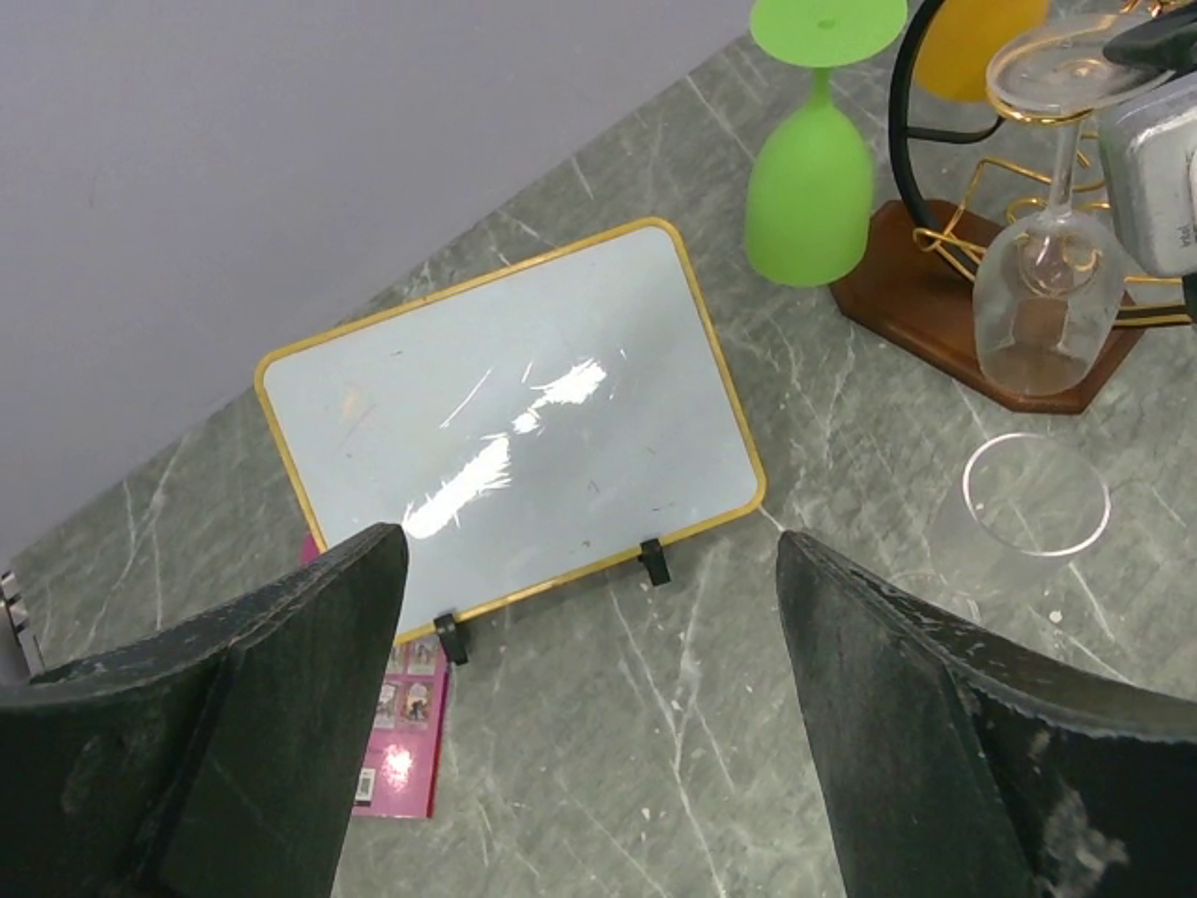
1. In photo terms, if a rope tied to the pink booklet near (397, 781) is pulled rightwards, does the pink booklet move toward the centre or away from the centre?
toward the centre
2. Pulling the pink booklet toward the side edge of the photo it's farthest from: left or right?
right
